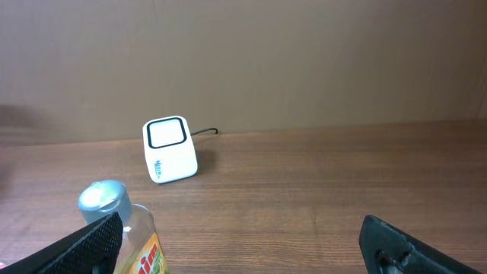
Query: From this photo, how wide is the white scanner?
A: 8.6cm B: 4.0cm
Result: A: 8.6cm
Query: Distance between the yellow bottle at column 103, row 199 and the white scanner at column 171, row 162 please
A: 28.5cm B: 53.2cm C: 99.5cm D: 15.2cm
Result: A: 28.5cm
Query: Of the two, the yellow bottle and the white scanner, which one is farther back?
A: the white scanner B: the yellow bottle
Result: A: the white scanner
